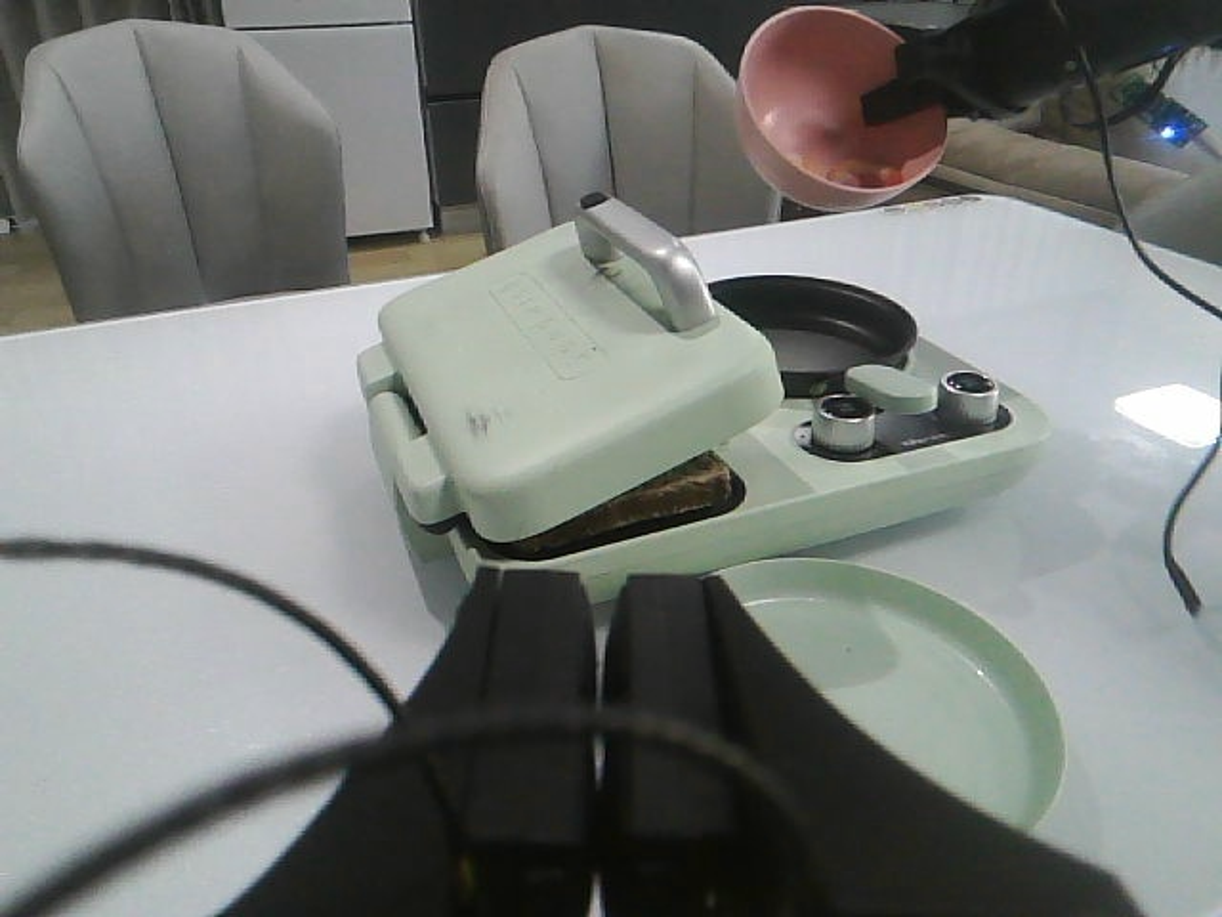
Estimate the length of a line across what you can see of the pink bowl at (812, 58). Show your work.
Real size ≈ 10.6 cm
Opposite edges: (748, 158), (893, 69)
Size in the image = √((893 − 748)² + (158 − 69)²) = 170 px
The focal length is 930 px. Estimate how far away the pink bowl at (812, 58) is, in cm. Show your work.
Distance = focal length × real size / size in the image = 930 × 10.6 / 170 = 58.0 cm
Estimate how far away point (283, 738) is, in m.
0.417
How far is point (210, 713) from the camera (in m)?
0.429
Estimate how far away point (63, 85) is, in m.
1.444
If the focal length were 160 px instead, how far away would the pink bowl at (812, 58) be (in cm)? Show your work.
Distance = focal length × real size / size in the image = 160 × 10.6 / 170 = 10.0 cm
